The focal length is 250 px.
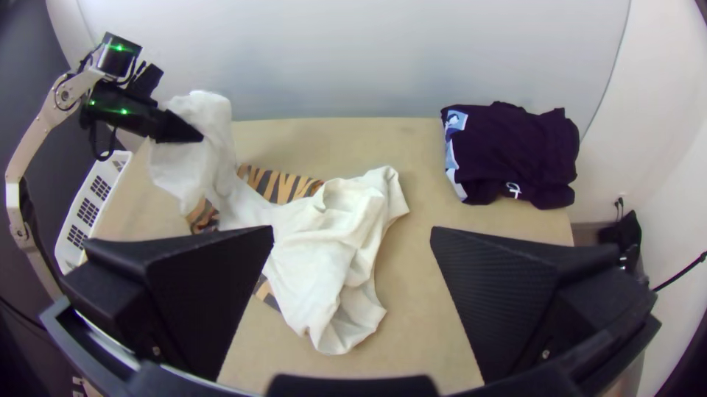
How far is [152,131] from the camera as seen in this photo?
0.263 metres

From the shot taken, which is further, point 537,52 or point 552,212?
point 537,52

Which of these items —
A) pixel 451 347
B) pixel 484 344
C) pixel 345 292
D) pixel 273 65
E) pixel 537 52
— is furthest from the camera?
pixel 273 65

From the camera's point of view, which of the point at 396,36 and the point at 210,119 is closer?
the point at 210,119

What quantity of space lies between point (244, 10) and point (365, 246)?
0.603 meters

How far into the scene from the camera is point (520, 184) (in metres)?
0.354

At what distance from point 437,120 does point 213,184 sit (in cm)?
45.7

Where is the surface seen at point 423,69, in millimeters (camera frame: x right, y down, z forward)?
(167, -240, 563)

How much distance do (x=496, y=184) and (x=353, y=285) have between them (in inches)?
10.46

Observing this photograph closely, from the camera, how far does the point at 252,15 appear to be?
1.669 ft

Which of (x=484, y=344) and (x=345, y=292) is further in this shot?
(x=345, y=292)

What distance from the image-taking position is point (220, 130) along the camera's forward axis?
0.362 m

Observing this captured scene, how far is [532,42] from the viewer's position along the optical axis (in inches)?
16.76

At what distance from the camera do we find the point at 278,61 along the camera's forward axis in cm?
60.9

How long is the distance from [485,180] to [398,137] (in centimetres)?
20.3

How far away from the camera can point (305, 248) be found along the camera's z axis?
12.75 inches

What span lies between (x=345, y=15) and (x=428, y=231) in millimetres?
473

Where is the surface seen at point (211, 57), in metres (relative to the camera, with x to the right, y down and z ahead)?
(-0.425, -0.332, 0.617)

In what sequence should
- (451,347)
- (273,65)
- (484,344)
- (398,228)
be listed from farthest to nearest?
(273,65) → (398,228) → (451,347) → (484,344)

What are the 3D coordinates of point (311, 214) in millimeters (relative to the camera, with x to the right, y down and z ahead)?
(-59, 64, 345)

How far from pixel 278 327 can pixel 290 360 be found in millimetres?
54

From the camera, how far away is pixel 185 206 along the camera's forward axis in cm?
33.0

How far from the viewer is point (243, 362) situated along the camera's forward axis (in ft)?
0.869
